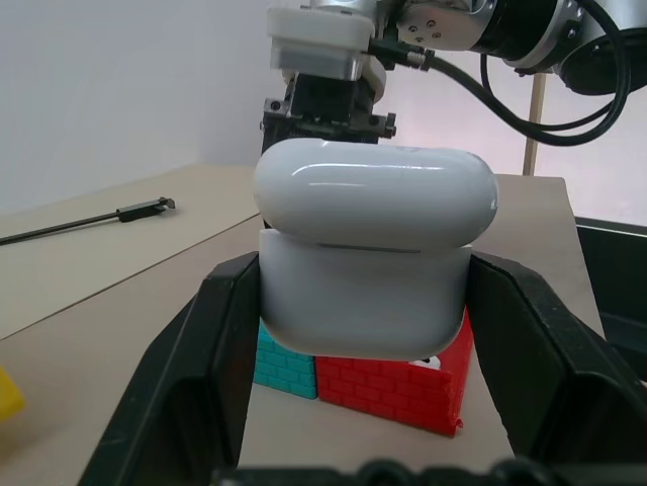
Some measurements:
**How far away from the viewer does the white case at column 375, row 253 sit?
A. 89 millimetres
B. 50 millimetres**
A

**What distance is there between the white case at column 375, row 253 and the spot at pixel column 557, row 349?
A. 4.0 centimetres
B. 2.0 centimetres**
A

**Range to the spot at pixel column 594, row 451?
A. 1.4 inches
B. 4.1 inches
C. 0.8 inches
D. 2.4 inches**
D

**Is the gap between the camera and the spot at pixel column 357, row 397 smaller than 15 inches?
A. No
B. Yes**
B

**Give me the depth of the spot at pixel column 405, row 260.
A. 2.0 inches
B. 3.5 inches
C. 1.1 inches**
B

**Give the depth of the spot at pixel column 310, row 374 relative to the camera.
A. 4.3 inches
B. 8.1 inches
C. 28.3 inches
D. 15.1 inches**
B

